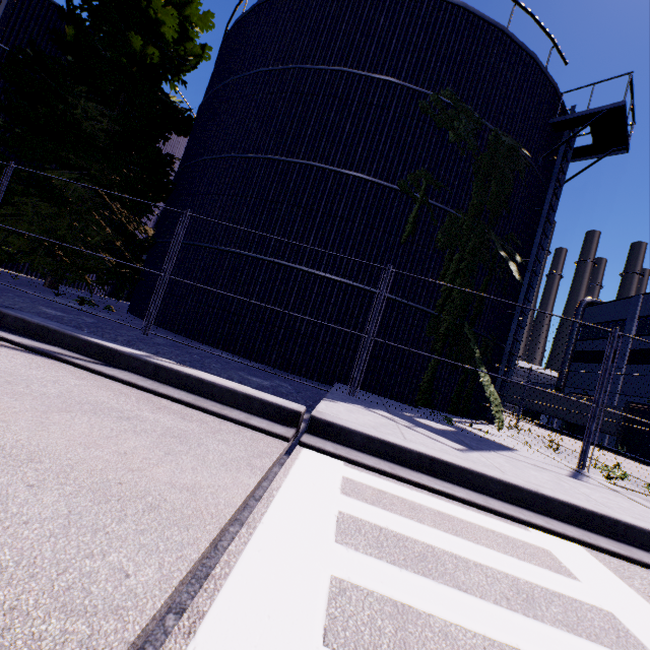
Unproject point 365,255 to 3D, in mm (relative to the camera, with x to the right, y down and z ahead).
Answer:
(1156, -2005, 9367)

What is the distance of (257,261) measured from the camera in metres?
9.60

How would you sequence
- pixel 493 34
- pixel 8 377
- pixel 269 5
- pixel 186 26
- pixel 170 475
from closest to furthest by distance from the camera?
1. pixel 170 475
2. pixel 8 377
3. pixel 493 34
4. pixel 269 5
5. pixel 186 26

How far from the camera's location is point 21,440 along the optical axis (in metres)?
1.99

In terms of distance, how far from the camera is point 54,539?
135 cm

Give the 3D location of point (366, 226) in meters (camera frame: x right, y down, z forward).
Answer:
(1.19, -2.84, 9.41)

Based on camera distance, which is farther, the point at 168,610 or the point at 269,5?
the point at 269,5

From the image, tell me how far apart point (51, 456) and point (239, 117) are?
11.9 meters

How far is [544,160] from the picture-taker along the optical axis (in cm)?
1182

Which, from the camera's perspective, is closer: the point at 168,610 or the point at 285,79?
the point at 168,610

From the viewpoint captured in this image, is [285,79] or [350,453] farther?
[285,79]

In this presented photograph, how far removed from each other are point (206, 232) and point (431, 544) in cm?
1037

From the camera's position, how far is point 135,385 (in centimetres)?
373

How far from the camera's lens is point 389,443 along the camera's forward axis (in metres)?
3.81

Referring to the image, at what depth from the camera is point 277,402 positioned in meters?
3.97

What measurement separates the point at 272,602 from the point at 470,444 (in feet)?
16.5

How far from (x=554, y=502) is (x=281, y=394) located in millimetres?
4026

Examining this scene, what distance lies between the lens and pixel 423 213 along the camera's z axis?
9.65m

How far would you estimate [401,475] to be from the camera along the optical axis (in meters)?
3.39

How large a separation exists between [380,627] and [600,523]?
3550 millimetres

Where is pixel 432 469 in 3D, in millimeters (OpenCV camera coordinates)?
(1231, 1663, 3734)

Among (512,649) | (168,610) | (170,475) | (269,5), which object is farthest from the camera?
(269,5)

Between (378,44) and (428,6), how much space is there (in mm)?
1931
